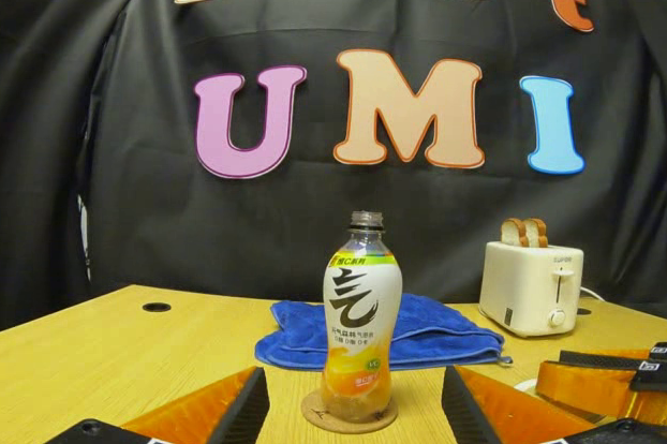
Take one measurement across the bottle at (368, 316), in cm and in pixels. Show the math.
Physical size ≈ 5.2 cm
Endpoints: (325, 316), (396, 317)
Size in the image = √((396 - 325)² + (317 - 316)²) = 71 px
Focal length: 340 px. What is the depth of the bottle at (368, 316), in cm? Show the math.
Distance = focal length · physical size / size in the image = 340 · 5.2 / 71 = 24.9 cm
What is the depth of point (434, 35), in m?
0.720
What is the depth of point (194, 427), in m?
0.085
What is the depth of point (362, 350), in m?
0.238
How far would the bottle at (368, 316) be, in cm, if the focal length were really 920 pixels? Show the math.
Distance = focal length · physical size / size in the image = 920 · 5.2 / 71 = 67.4 cm
